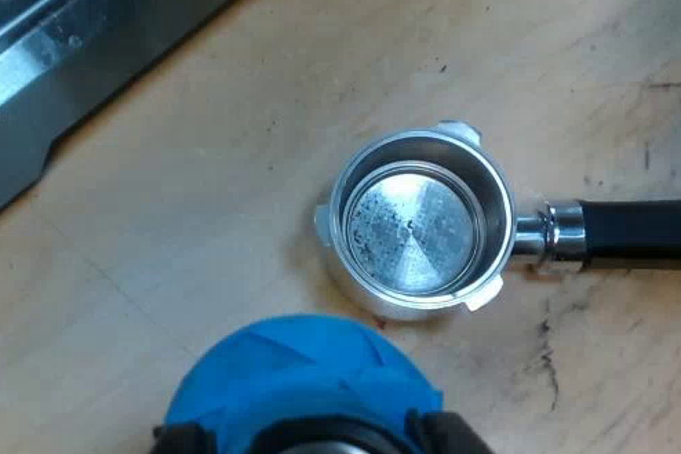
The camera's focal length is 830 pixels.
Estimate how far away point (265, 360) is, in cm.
13.9
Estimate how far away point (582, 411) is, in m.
0.293
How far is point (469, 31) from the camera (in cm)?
32.8
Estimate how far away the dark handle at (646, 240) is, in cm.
28.1
